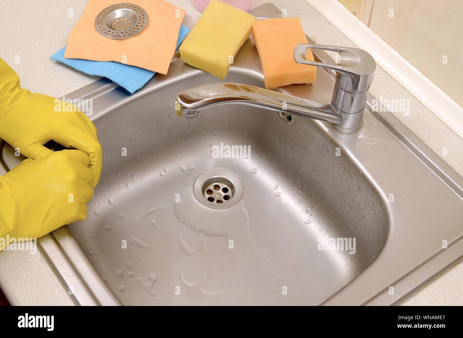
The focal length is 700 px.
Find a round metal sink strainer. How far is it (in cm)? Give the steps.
Position in the image: (121, 21)
Edges: (95, 25), (147, 16)
Apparent size = sqrt((147 - 95)^2 + (25 - 16)^2) = 53 px
Physical size: about 7.5 cm
Depth = focal length * physical size / apparent size = 700 * 7.5 / 53 = 99.1 cm
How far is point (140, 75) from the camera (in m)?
0.956
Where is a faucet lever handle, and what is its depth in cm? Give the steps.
Position in the image: (346, 65)
Edges: (294, 48), (372, 76)
Apparent size = sqrt((372 - 294)^2 + (76 - 48)^2) = 83 px
Physical size: about 9.9 cm
Depth = focal length * physical size / apparent size = 700 * 9.9 / 83 = 83.5 cm
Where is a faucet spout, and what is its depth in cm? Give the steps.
Position in the image: (251, 98)
Edges: (178, 94), (338, 111)
Apparent size = sqrt((338 - 178)^2 + (111 - 94)^2) = 161 px
Physical size: about 19.0 cm
Depth = focal length * physical size / apparent size = 700 * 19.0 / 161 = 82.6 cm
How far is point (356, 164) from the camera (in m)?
0.897
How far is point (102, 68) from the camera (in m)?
0.952
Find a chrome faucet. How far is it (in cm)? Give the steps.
Position in the image: (278, 101)
Edges: (177, 103), (370, 83)
Apparent size = sqrt((370 - 177)^2 + (103 - 83)^2) = 194 px
Physical size: about 23.2 cm
Depth = focal length * physical size / apparent size = 700 * 23.2 / 194 = 83.7 cm
